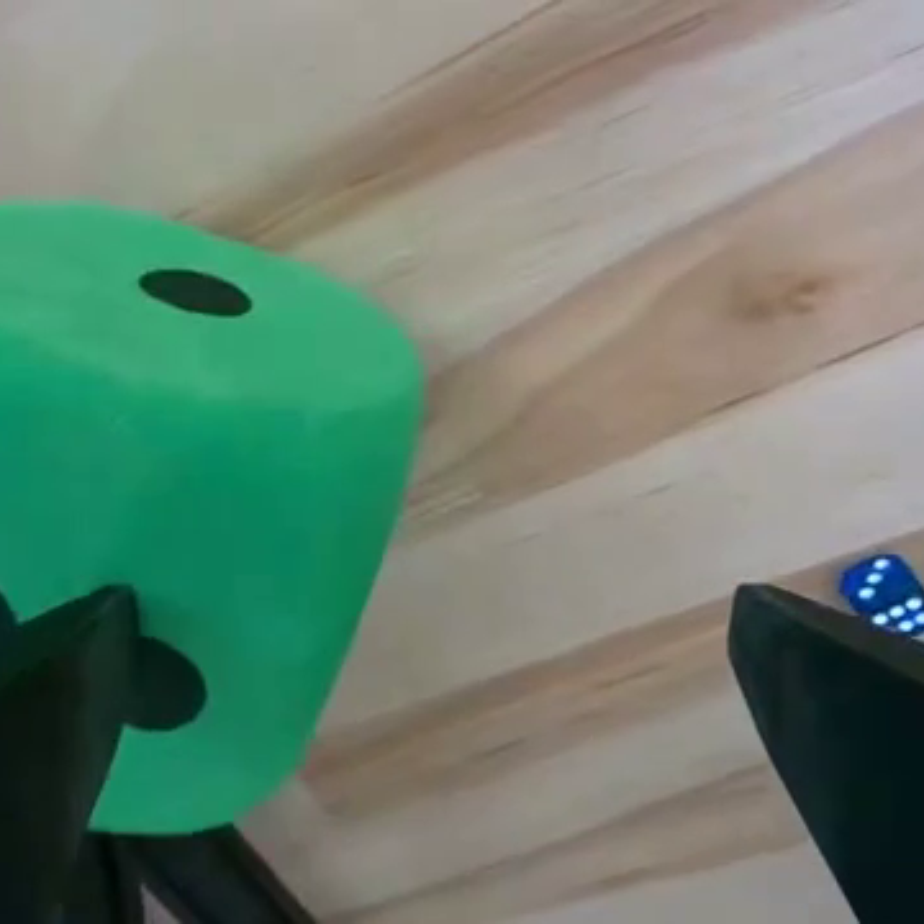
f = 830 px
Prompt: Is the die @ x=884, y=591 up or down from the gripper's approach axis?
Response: down

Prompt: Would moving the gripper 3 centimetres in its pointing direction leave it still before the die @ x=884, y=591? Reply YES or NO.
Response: YES

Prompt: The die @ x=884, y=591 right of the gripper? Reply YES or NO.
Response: YES

